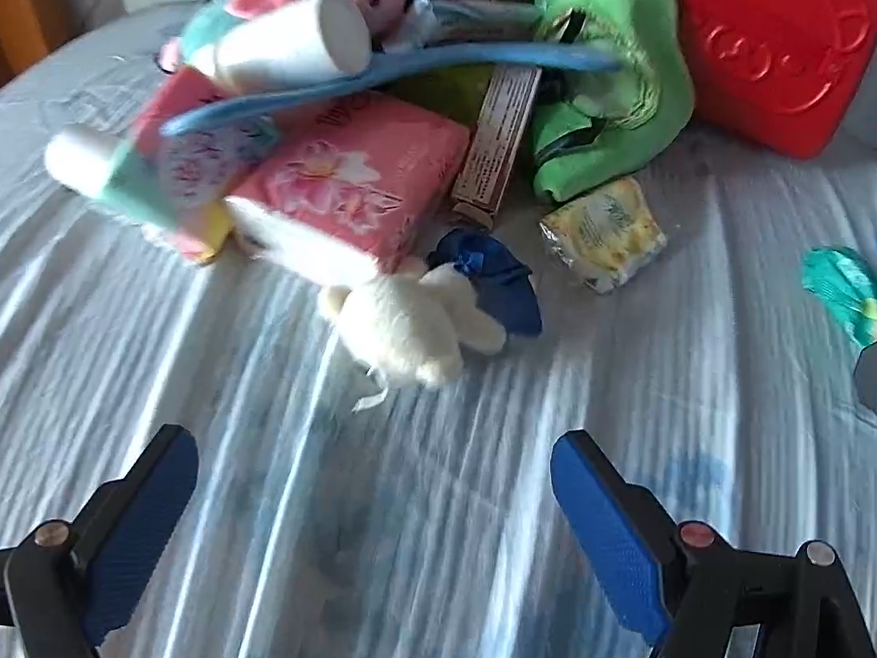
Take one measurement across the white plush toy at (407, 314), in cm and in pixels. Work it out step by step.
Actual size ~ 5.1 cm
Edges: (380, 276), (455, 379)
Size in the image = sqrt((455 - 380)**2 + (379 - 276)**2) = 127 px
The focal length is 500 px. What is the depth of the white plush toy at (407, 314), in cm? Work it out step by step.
Distance = focal length * actual size / size in the image = 500 * 5.1 / 127 = 20.1 cm
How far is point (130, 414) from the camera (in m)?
0.219
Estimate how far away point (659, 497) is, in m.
0.191
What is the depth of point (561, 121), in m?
0.272
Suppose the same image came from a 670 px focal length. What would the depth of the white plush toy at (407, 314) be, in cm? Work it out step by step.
Distance = focal length * actual size / size in the image = 670 * 5.1 / 127 = 26.9 cm
